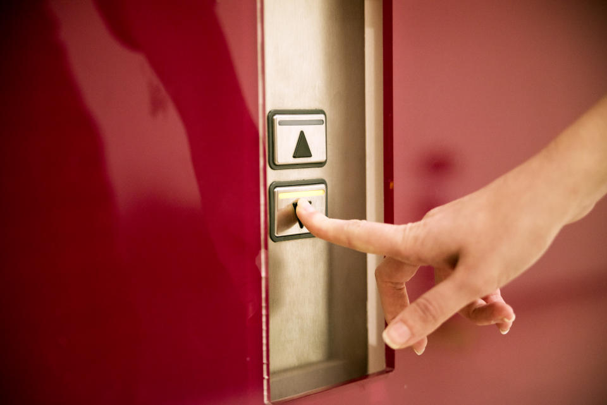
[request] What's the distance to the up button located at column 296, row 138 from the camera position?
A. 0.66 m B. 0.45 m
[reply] B. 0.45 m
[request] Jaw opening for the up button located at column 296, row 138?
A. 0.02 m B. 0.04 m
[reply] B. 0.04 m
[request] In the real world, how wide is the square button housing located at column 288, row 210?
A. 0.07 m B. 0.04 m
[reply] B. 0.04 m
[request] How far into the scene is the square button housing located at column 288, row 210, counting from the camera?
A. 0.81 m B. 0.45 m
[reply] B. 0.45 m
